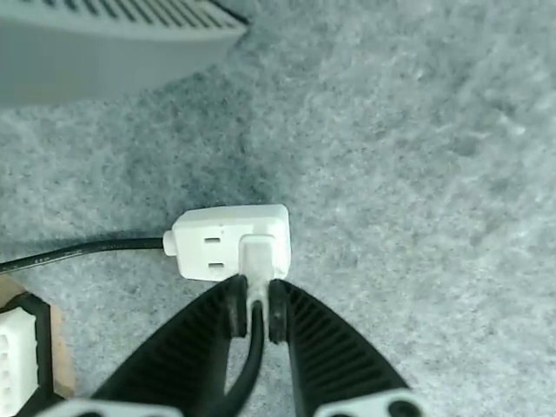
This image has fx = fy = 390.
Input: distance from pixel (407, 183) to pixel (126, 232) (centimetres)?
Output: roughly 12.9 cm
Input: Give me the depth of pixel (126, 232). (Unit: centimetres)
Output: roughly 18.1 cm
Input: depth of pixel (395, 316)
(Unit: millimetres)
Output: roughly 198 mm
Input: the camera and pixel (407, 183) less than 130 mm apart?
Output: no
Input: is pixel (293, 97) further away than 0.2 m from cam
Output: no
